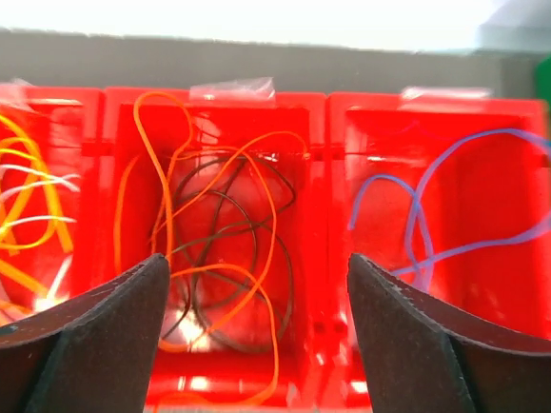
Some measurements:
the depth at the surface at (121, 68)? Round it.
approximately 29 cm
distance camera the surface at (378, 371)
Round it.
approximately 11 cm
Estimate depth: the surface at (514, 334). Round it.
approximately 8 cm
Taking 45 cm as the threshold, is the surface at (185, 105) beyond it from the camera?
no
